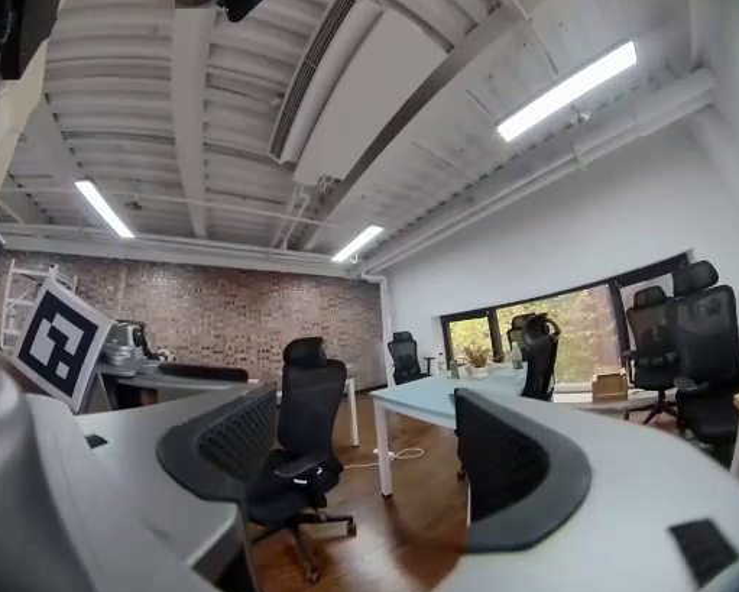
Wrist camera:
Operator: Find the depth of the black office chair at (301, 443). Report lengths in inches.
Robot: 41.7 in.
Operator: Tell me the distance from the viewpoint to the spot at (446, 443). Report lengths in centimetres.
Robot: Depth: 196.1 cm.
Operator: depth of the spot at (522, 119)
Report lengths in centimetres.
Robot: The depth is 106.0 cm.
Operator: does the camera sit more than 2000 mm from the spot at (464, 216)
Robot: yes
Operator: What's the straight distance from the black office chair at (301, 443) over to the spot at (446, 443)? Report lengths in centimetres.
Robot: Close to 160.6 cm.
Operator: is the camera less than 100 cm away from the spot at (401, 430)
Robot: no
